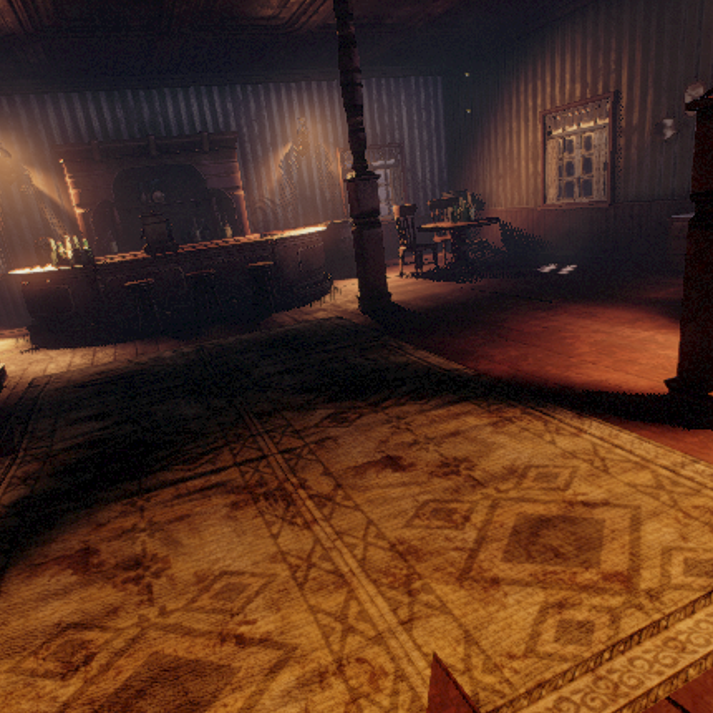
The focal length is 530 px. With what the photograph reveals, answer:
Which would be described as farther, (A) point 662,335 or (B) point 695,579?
(A) point 662,335

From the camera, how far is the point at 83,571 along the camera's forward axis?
2.21 metres

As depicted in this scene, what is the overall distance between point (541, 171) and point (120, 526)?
9450mm

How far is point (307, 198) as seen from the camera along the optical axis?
37.2ft

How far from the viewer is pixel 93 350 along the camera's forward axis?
6613 mm

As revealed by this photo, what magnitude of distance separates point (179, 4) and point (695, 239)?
6.72 m

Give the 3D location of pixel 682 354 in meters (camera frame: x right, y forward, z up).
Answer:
(1.81, 2.99, 0.01)

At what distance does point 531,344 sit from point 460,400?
152cm

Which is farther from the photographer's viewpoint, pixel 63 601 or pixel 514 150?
pixel 514 150

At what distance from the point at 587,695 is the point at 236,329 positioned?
235 inches

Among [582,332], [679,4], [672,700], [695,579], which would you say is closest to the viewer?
[672,700]

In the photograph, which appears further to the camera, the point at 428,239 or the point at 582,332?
the point at 428,239

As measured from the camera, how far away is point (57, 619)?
195 centimetres

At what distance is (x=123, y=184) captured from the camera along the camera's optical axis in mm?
9872

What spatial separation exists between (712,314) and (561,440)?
1.00 m

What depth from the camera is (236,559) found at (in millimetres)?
2184

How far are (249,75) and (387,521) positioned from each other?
33.8 ft

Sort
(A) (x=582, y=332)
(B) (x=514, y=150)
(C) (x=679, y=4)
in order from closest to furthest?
1. (A) (x=582, y=332)
2. (C) (x=679, y=4)
3. (B) (x=514, y=150)

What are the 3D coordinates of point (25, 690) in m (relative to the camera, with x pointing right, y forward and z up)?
(-1.07, 1.65, -1.08)

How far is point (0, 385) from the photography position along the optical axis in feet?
17.6

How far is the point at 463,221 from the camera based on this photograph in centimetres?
912

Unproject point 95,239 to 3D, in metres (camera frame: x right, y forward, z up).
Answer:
(-4.71, 9.54, 2.09)

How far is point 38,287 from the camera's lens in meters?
7.53
